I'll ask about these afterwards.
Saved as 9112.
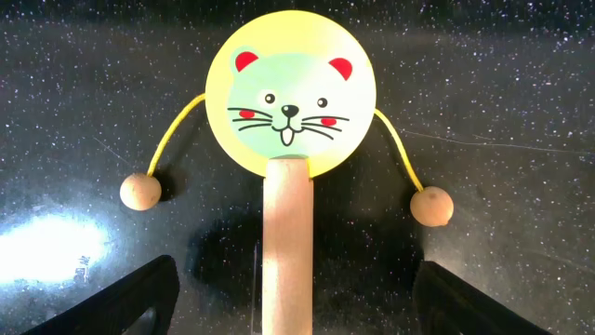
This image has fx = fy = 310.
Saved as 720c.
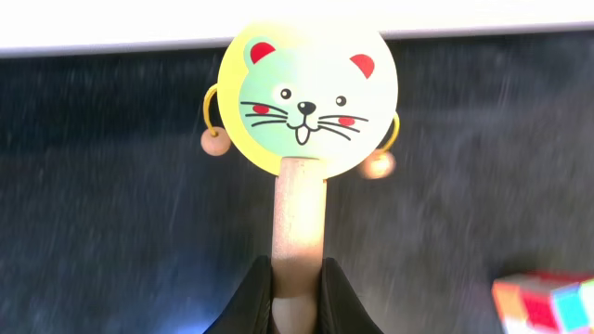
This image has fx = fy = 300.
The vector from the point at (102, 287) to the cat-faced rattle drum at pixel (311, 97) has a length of 8 inches.
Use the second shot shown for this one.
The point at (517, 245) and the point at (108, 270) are 13 inches apart.
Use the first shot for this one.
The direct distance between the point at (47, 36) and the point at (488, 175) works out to 6 inches.
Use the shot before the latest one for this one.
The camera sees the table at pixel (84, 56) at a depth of 4 inches.
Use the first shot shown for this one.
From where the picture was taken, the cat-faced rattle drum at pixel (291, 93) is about 3 inches away.
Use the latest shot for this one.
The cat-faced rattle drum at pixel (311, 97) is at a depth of 3 inches.
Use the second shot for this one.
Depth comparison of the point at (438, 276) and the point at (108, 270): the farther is the point at (438, 276).
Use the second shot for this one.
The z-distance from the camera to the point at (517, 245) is 10 inches.
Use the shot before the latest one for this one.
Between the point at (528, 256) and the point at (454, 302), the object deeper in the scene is the point at (528, 256).
